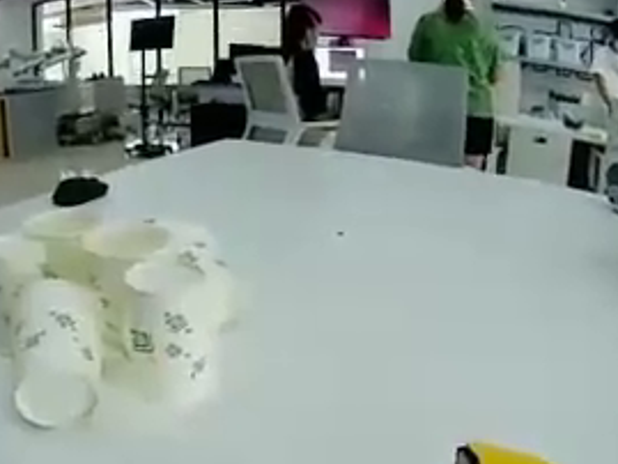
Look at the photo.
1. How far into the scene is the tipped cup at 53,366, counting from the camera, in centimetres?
About 24.8 cm from the camera.
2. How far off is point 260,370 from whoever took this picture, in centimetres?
It's roughly 35.5 cm from the lens.
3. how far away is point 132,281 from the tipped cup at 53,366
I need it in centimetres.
Roughly 7.5 cm.
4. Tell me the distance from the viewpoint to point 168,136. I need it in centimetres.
It's 510.4 cm away.
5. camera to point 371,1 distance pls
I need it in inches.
Somewhere near 113.0 in.
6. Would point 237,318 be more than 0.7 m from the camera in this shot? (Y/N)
N
